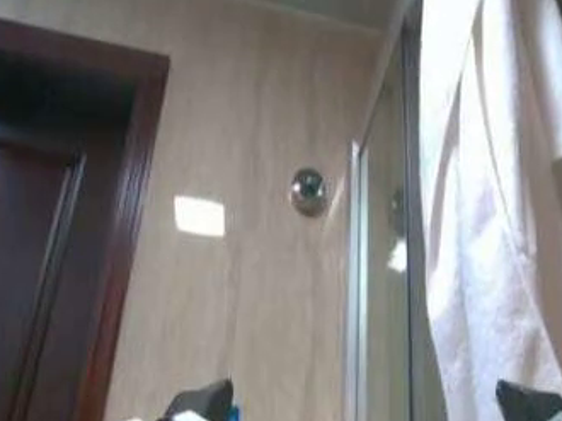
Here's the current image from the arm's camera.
1. For this image, determine the depth of the hanging towel at (503,154).
~63 centimeters
2. For this image, determine the depth of the point at (358,401).
~115 centimeters
3. For this image, determine the depth of the point at (382,333).
~122 centimeters
4. For this image, determine the depth of the point at (51,104).
~145 centimeters
5. For this image, determine the depth of the point at (385,99).
~127 centimeters
